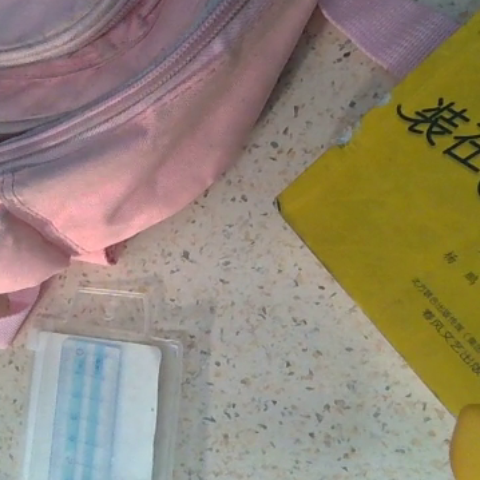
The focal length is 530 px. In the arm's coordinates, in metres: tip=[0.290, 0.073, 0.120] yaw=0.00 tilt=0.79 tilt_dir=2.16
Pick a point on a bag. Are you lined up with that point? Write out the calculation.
Bag: at (34, 83)
Where the gripper would land if it went straight down: (341, 379)
Error right in the image ≈ -0.107 m
Error up in the image ≈ 0.120 m
Image right, in the arm's axes = (cos(yaw), sin(yaw)) = (cos(0.00), sin(0.00)) = (1.000, 0.000)
Image up, in the arm's axes = (-sin(yaw), cos(yaw)) = (0.000, 1.000)
Move = error right · image right + error up · image up = -0.107 · (1.000, 0.000) + 0.120 · (0.000, 1.000) = (-0.107, 0.120) m
Goal = tip + move = (0.290, 0.073) + (-0.107, 0.120) = (0.183, 0.193) m
Length of the move = √((-0.107)² + 0.120²) = 0.161 m
Lined up (within 0.02 m)? 0.161 ≥ 0.02, so no
